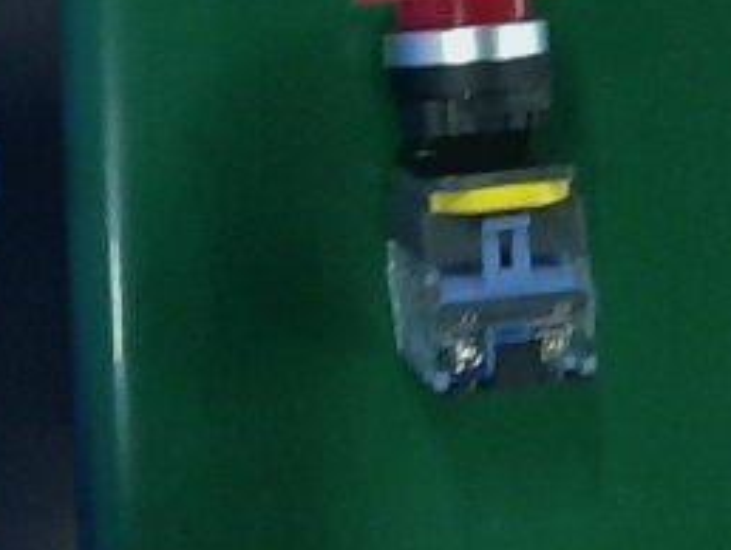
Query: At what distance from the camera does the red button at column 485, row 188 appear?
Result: Relative to the camera, the red button at column 485, row 188 sits at a depth of 26.5 centimeters.
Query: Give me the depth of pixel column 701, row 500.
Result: The scene depth at pixel column 701, row 500 is 29.8 centimeters.
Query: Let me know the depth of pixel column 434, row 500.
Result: The depth of pixel column 434, row 500 is 28.9 centimeters.
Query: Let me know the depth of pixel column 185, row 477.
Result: The camera sees pixel column 185, row 477 at a depth of 28.0 centimeters.
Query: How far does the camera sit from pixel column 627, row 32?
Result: Relative to the camera, pixel column 627, row 32 sits at a depth of 28.2 centimeters.
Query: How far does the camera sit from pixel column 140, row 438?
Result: The photo places pixel column 140, row 438 at a depth of 27.8 centimeters.
